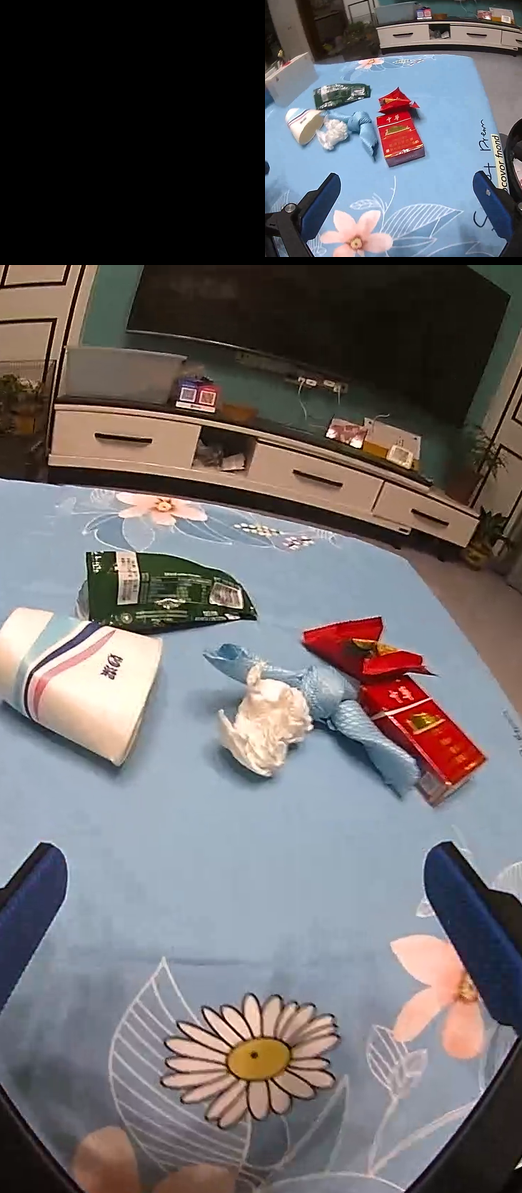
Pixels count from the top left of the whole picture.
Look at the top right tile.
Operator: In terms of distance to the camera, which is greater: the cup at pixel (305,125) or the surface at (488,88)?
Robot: the surface at (488,88)
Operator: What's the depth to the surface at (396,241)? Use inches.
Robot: 5.8 inches
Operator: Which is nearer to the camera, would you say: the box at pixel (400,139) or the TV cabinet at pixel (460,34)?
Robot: the box
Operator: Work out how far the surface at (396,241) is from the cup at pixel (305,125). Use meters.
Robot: 0.257 meters
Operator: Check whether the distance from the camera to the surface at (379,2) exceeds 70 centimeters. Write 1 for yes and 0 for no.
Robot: 1
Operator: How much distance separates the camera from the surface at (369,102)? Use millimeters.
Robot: 351 millimeters
